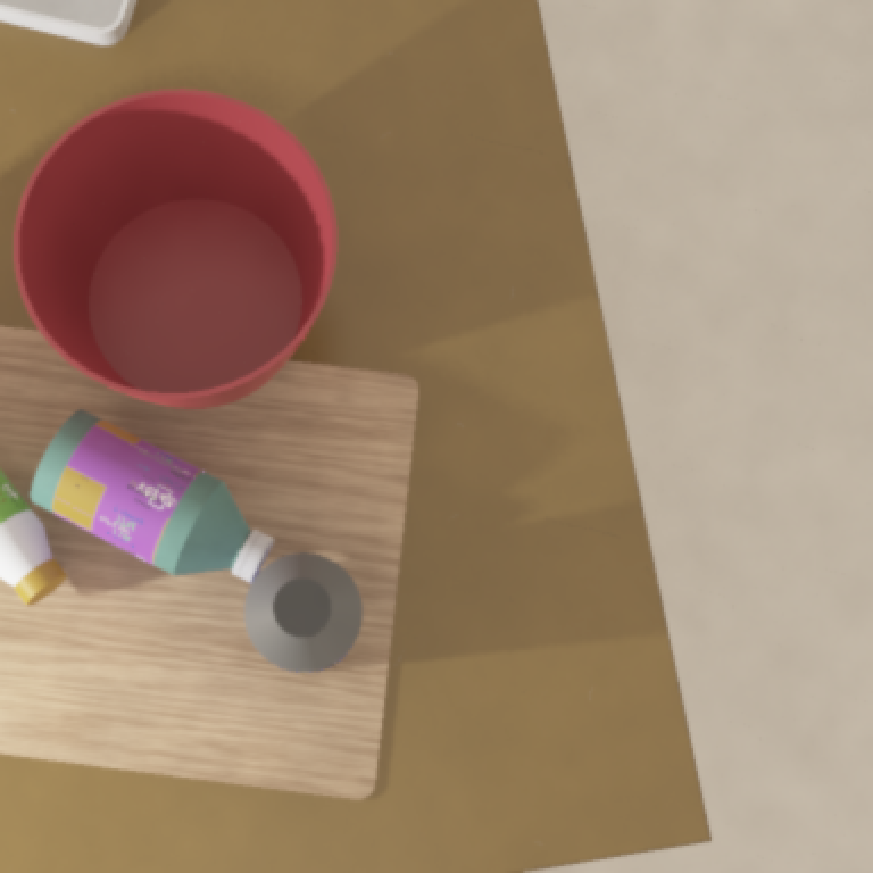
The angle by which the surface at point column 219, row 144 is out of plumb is 9°.
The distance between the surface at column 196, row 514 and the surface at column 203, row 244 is 19.5 cm.
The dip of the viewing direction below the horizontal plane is 78°.
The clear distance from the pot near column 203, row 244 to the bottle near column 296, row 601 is 9.6 cm.
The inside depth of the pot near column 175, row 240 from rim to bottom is 11.5 cm.
